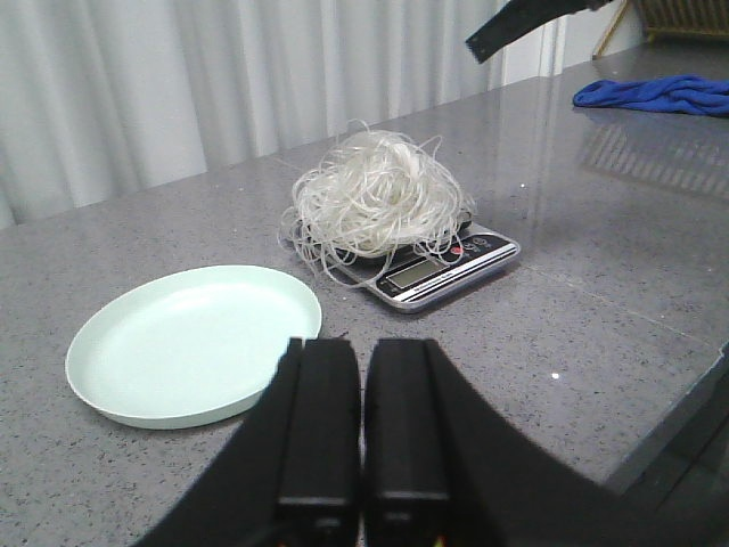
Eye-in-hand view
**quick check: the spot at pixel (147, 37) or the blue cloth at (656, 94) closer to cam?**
That's the spot at pixel (147, 37).

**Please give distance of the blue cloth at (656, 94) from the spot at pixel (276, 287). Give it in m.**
About 0.789 m apart.

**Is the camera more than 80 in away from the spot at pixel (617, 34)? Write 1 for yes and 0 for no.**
0

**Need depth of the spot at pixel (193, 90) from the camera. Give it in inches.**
Its depth is about 30.3 in.

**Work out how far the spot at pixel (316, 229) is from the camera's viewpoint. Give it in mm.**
Depth: 488 mm.

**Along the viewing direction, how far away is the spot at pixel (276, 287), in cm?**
48.4 cm from the camera.

